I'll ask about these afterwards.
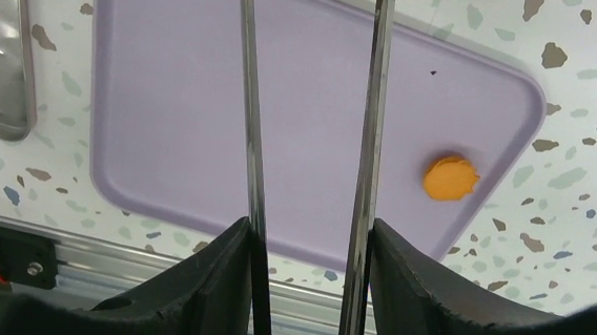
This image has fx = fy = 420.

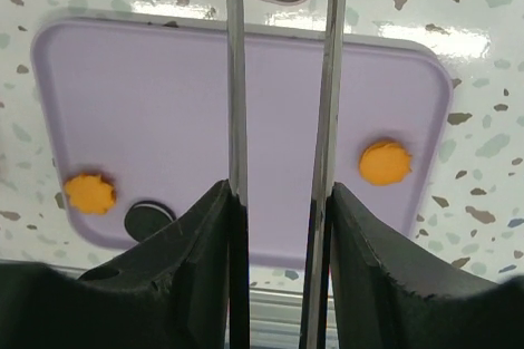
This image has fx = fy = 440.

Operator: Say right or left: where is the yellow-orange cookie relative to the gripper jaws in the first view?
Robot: right
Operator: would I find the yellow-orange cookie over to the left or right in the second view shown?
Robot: right
